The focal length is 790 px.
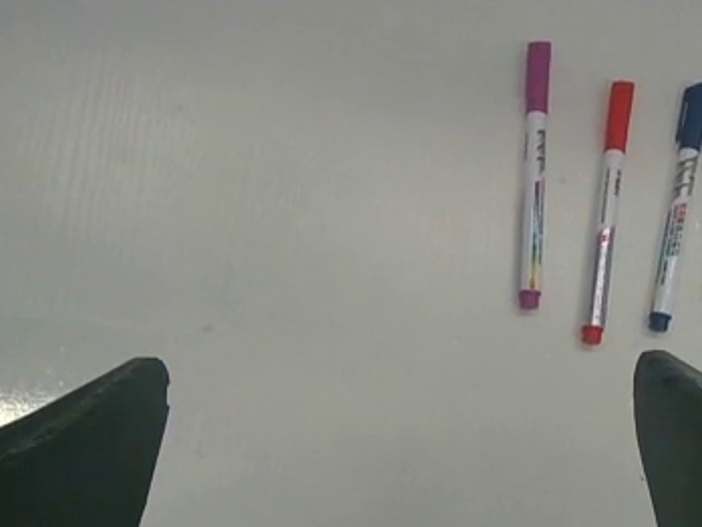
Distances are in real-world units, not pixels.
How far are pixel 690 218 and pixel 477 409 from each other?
6.10 inches

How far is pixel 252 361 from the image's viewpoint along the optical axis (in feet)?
1.14

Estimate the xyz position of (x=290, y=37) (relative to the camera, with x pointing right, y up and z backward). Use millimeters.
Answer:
(-29, 110, -382)

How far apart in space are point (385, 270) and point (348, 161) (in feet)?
0.18

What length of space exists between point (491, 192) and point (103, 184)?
0.584 feet

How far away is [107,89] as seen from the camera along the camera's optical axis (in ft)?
1.19

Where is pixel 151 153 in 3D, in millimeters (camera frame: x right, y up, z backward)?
(-88, 49, -359)

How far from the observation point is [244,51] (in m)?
0.38

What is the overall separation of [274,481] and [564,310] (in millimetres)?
155

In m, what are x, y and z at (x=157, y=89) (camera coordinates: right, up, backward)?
(-0.087, 0.080, -0.367)

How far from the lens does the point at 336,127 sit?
37.5cm

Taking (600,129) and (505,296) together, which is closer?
(505,296)

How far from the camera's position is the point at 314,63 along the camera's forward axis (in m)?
0.38

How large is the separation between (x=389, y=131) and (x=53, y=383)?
0.18 metres

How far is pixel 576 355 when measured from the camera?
367 millimetres

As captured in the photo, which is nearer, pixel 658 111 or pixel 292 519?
pixel 292 519

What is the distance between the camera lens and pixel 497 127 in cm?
38.7

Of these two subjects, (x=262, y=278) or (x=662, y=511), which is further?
(x=262, y=278)

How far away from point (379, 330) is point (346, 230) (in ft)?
0.16

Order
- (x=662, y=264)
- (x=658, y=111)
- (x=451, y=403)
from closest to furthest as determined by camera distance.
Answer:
(x=451, y=403), (x=662, y=264), (x=658, y=111)

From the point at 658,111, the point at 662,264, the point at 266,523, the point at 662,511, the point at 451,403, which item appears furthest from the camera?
the point at 658,111

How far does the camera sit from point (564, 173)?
388 mm

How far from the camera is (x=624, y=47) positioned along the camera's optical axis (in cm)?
41.1
